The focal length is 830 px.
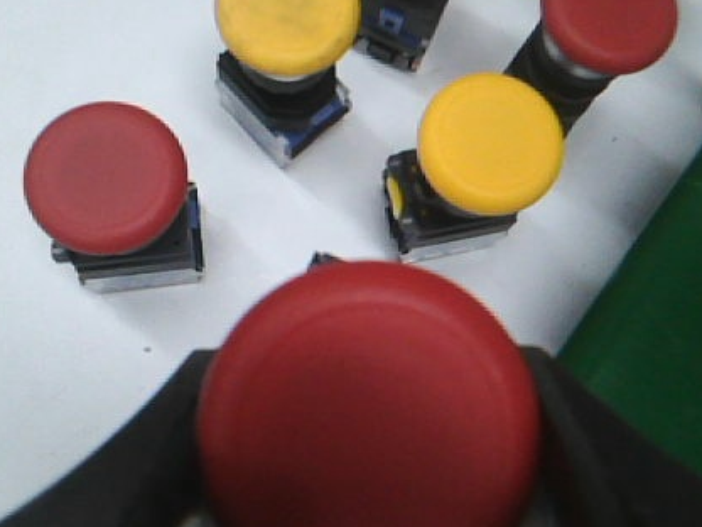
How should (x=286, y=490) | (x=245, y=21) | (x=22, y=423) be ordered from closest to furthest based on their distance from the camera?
(x=286, y=490)
(x=245, y=21)
(x=22, y=423)

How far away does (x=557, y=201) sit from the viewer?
29.3 centimetres

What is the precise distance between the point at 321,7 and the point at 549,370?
0.14 meters

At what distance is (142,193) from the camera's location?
20.2 cm

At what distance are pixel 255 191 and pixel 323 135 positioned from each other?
31 mm

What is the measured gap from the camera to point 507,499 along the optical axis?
3.66 inches

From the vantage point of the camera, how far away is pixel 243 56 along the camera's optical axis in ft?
0.70

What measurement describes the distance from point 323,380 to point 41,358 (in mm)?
194

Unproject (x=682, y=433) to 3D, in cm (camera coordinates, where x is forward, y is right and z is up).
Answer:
(20.9, 8.2, -4.2)

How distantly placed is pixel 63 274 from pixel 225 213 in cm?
5.5

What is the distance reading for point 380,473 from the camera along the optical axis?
0.09m

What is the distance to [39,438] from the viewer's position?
25.9cm

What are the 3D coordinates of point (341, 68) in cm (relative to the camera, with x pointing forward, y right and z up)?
(29.6, -0.3, 7.0)

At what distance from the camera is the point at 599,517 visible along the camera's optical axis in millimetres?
72

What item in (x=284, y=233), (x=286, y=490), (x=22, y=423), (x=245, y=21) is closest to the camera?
(x=286, y=490)

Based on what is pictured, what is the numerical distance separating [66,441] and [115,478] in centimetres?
19.5

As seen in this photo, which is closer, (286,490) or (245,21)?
(286,490)

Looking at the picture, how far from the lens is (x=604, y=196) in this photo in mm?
296

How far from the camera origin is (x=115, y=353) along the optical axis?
10.49 inches

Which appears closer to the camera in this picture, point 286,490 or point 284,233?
point 286,490

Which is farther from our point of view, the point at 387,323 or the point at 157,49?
the point at 157,49

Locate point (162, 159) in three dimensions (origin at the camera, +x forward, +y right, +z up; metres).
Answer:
(0.204, -0.046, 0.026)

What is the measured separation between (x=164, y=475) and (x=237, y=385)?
0.056 ft
